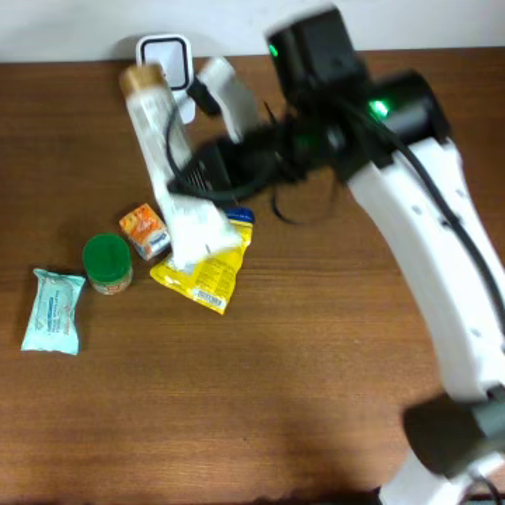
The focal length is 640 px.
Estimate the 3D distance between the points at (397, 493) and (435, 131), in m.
0.386
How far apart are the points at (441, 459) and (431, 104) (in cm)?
26.2
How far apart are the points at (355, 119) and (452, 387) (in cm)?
20.2
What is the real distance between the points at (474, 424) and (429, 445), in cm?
8.4
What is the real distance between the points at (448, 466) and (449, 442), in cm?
2.9
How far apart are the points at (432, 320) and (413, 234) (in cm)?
6.7
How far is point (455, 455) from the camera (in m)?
0.456
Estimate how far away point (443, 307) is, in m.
0.441
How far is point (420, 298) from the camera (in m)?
0.468
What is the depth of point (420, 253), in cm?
44.5
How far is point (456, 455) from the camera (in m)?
0.454
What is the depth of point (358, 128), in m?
0.448
